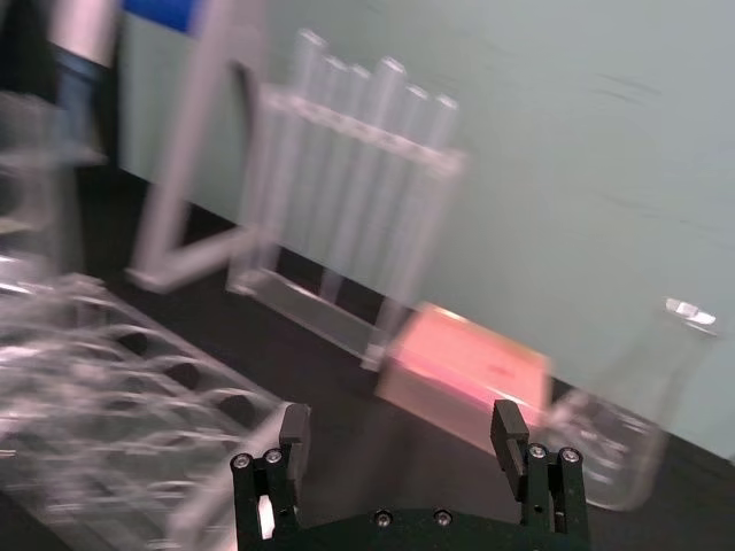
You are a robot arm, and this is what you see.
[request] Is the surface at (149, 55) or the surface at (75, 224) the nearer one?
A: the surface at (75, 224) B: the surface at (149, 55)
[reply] A
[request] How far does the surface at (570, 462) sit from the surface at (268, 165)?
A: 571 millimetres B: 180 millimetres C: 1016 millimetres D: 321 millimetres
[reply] D
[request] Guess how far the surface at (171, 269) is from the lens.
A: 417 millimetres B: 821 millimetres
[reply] A
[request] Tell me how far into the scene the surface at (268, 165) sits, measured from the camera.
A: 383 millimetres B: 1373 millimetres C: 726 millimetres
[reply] A
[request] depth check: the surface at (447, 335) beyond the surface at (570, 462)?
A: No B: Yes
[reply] B
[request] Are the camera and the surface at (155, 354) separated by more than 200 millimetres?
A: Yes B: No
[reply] A
